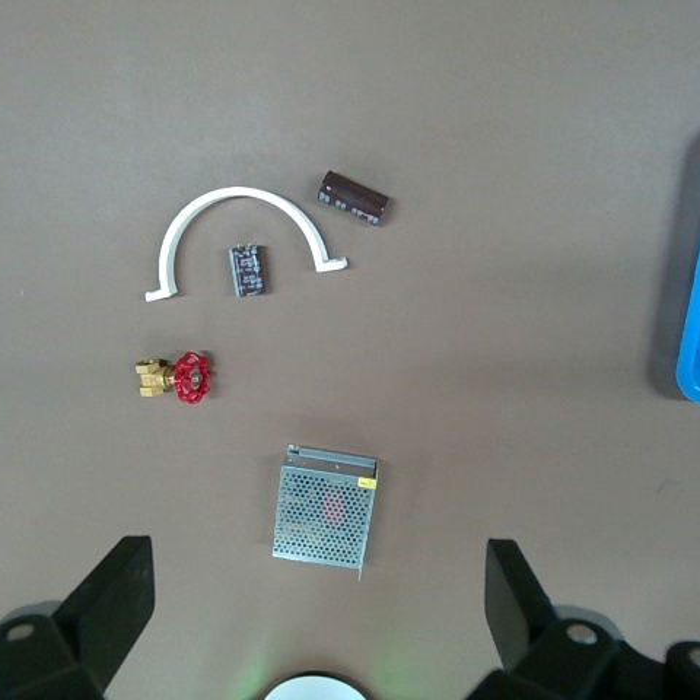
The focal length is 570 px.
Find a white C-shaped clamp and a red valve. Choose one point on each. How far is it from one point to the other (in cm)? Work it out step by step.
White C-shaped clamp: at (166, 290), depth ≈ 55.1 cm
Red valve: at (193, 371), depth ≈ 56.6 cm
Offset in the image plane ≈ 8.2 cm
Depth offset = 56.6 - 55.1 = 1.5 cm
Total distance = √(offset in the image plane² + depth offset²) = √(8.2² + 1.5²) = 8.3 cm
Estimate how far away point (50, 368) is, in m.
0.605
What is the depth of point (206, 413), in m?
0.608
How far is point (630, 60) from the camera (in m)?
0.497
